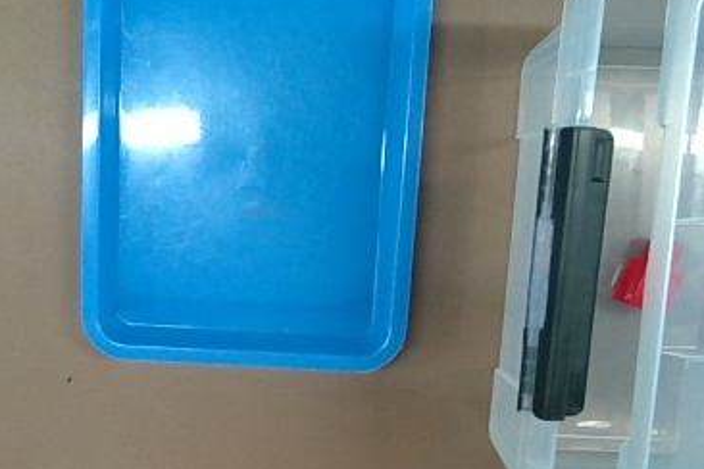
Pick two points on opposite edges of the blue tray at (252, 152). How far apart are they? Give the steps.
Real span ≈ 26.7 cm
Opposite edges: (82, 142), (422, 155)
Span in pixels = √((422 − 82)² + (155 − 142)²) = 340 px
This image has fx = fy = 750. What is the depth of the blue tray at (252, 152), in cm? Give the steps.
Depth = focal length × real span ÷ span in pixels = 750 × 26.7 ÷ 340 = 58.9 cm
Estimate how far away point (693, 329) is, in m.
0.466
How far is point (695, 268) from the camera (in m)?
0.457
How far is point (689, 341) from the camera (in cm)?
46.6
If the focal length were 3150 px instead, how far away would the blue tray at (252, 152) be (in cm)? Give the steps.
Depth = focal length × real span ÷ span in pixels = 3150 × 26.7 ÷ 340 = 247.4 cm
